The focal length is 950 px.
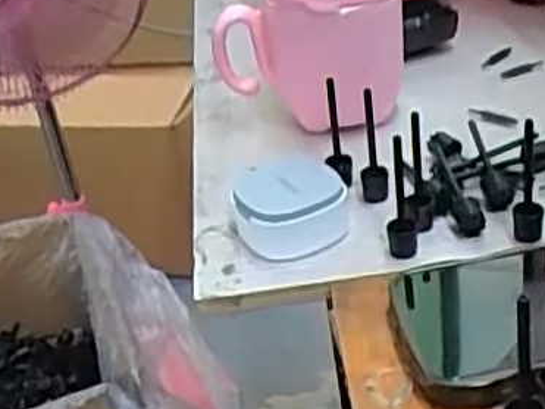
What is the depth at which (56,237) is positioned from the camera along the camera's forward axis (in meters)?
1.052

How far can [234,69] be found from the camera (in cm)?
57.5

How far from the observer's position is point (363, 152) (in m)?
0.581

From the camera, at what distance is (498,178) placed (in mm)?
493

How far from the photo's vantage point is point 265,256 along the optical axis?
0.465 meters

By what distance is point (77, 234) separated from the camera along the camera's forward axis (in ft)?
3.405

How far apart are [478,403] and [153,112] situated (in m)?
1.159

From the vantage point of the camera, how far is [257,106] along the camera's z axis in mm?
593

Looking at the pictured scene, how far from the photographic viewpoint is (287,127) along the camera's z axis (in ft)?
1.928

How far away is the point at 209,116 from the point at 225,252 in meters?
0.154

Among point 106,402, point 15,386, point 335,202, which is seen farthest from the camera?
point 15,386

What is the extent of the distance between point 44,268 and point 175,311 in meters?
0.153

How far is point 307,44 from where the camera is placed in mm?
541

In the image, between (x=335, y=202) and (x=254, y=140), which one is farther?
(x=254, y=140)

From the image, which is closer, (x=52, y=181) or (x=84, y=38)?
(x=84, y=38)

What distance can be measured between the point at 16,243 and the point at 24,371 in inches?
5.63

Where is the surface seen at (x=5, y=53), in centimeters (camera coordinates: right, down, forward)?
(-27.6, -15.6, 100.0)

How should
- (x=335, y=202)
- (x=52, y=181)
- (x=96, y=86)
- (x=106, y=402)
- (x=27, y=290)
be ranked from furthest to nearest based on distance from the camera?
(x=52, y=181), (x=96, y=86), (x=27, y=290), (x=106, y=402), (x=335, y=202)

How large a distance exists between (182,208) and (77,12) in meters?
0.523

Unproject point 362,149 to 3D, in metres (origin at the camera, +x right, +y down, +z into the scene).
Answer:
(0.055, -0.034, 0.578)

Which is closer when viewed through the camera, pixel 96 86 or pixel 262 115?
pixel 262 115

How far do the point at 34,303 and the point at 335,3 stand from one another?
0.701 m

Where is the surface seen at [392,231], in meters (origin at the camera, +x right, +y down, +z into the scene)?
(0.058, 0.013, 0.456)
